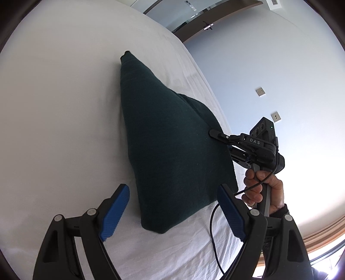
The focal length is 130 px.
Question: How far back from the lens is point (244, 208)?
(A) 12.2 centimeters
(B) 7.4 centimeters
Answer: B

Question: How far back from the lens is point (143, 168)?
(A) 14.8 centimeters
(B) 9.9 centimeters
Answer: A

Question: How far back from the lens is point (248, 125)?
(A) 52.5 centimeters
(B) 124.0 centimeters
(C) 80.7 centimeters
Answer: B

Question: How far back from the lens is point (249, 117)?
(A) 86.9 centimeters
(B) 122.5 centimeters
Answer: B

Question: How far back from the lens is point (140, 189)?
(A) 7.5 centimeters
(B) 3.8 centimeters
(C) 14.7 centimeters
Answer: C

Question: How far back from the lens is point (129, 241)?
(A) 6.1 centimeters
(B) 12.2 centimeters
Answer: B

